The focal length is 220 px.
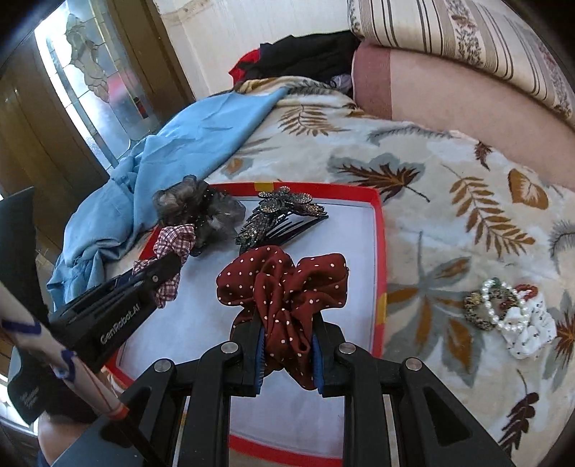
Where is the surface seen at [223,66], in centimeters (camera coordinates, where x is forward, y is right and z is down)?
(76.6, -29.0, -87.3)

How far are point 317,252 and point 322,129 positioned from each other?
11.24 inches

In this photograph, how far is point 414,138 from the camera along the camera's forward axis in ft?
1.054

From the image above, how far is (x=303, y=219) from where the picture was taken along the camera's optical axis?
0.746ft

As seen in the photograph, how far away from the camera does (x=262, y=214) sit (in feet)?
0.688

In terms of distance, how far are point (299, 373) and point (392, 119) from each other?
1.791 ft

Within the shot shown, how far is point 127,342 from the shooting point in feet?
0.641

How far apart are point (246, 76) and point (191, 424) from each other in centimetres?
82.4

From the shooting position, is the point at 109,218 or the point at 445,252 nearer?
the point at 445,252

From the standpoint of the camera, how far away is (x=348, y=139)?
34.3cm

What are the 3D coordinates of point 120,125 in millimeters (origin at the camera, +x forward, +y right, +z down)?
(654, -718, -537)

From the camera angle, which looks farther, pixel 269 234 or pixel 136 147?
pixel 136 147

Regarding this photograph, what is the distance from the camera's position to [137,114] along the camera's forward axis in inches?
27.51

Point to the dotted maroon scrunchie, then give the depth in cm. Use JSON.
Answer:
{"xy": [283, 283], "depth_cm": 10.6}

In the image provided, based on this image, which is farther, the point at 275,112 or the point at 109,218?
the point at 275,112

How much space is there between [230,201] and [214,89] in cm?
108.4

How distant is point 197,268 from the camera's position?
0.770ft

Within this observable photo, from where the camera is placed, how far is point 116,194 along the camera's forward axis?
12.26 inches
